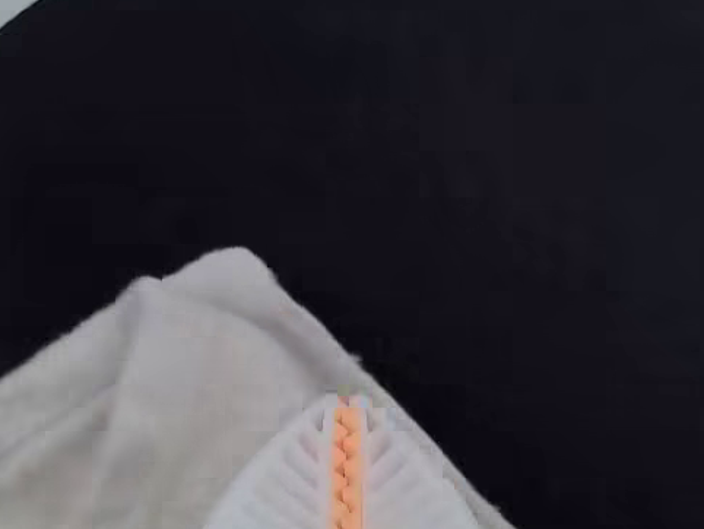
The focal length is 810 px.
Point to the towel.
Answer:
[193,414]

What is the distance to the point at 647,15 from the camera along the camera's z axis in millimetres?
296

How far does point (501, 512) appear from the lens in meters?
0.200

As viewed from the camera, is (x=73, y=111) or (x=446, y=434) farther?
(x=73, y=111)

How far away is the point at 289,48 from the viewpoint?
0.310m

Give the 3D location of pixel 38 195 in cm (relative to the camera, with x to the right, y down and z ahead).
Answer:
(-12.0, -2.7, 28.9)

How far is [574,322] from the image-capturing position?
0.748ft

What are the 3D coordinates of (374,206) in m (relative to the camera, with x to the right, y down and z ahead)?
(0.007, -0.019, 0.264)

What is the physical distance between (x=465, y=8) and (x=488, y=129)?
0.068 metres

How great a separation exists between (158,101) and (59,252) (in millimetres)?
74

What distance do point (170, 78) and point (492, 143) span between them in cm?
13.3

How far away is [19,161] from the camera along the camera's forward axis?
0.302m

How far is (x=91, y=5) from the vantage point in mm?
355

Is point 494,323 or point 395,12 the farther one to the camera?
point 395,12

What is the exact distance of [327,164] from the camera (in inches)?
10.85

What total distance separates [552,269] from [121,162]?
0.525ft

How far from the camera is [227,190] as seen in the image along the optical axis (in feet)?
0.899
